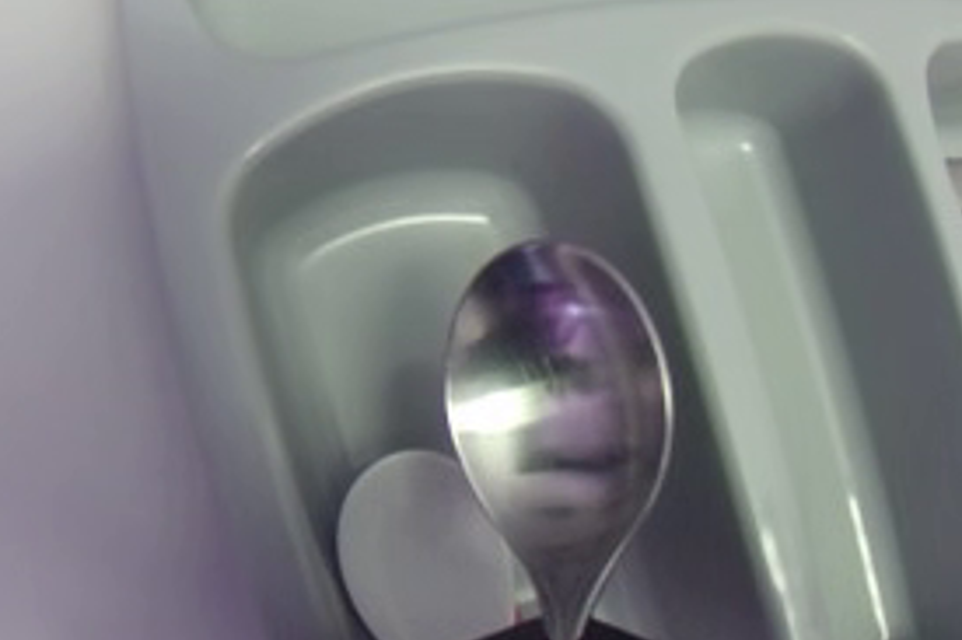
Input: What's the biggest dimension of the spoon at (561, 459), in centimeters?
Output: 4
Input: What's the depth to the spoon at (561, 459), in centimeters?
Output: 9
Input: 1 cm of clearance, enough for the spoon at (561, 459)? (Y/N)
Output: N
